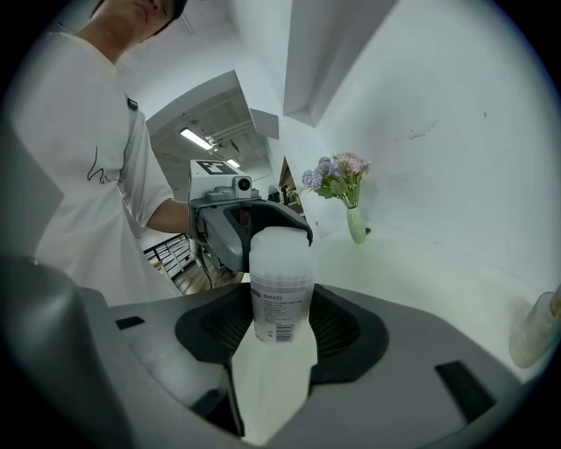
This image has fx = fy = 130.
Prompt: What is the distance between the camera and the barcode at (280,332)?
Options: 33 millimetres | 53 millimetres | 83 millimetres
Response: 83 millimetres

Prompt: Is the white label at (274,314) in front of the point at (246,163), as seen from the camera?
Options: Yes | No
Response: Yes

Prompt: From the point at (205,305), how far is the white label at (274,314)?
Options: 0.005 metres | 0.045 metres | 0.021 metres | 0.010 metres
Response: 0.045 metres

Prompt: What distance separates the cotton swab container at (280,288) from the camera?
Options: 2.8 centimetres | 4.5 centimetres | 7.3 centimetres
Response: 7.3 centimetres

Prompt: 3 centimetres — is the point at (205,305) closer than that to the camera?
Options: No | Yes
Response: No

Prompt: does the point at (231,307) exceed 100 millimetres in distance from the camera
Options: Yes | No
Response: No

